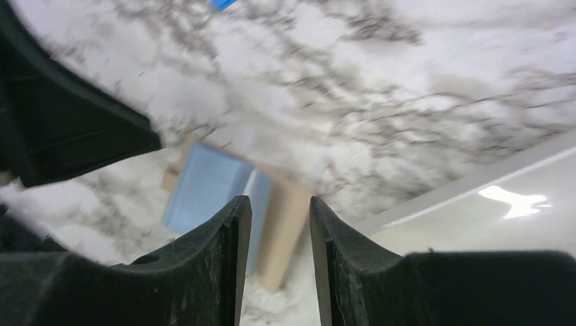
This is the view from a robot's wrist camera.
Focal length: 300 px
<question>please estimate depth for the holder located at <285, 218>
(in centimeters) Roughly is fine. Number only.</question>
<answer>27</answer>
<question>Depth estimate for pixel <394, 24>, please. (in centimeters) Roughly is fine. Number only.</question>
<answer>27</answer>
<question>How far is pixel <551, 154> from where the picture was taken? (in centimeters) Roughly is fine. Number only.</question>
<answer>23</answer>
